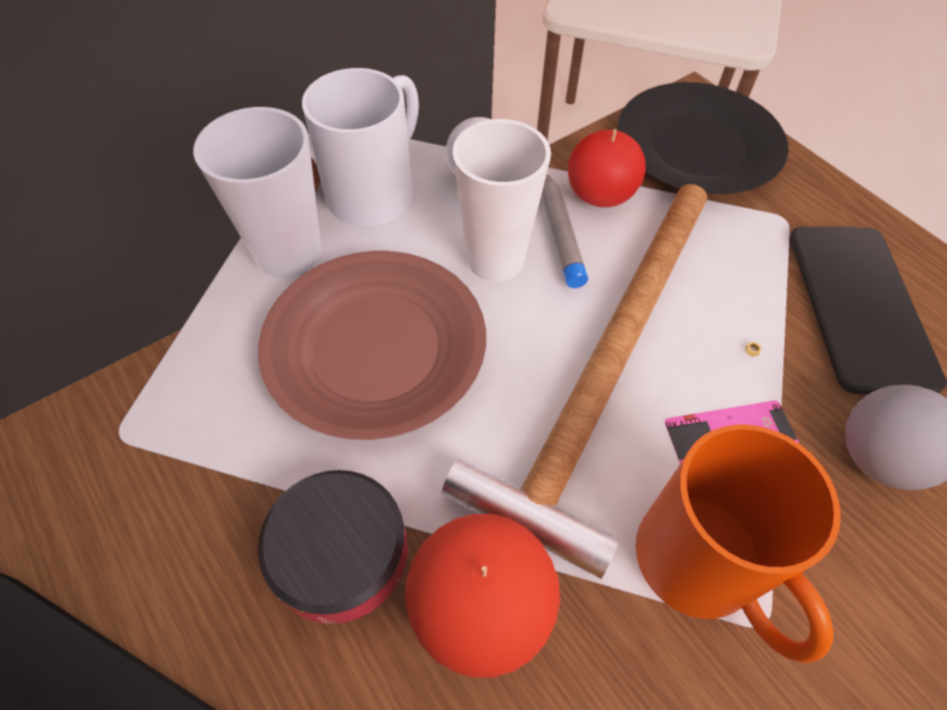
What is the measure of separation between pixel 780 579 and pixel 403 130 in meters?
0.397

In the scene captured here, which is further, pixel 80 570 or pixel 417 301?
pixel 417 301

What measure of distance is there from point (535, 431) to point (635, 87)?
1693 millimetres

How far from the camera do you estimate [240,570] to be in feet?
1.337

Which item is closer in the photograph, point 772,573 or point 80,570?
point 772,573

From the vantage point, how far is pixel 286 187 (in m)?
0.447

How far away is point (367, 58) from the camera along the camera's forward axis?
0.857 metres

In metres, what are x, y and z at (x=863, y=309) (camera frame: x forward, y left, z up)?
(0.507, -0.299, 0.035)

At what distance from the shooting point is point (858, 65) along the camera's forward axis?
76.62 inches

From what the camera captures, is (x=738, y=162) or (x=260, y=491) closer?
(x=260, y=491)

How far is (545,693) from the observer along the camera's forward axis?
372 mm

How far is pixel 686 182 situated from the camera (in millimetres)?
574

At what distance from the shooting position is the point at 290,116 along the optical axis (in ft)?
1.526

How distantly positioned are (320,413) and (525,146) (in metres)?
0.237

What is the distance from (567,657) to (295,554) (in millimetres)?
168

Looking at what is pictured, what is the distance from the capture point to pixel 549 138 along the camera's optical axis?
1761mm

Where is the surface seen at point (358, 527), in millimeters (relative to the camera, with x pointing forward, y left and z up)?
(386, 67, -101)
